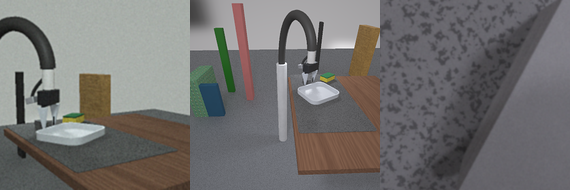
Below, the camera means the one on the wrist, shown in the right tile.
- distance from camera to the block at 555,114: 7 cm
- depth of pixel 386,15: 9 cm
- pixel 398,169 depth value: 11 cm
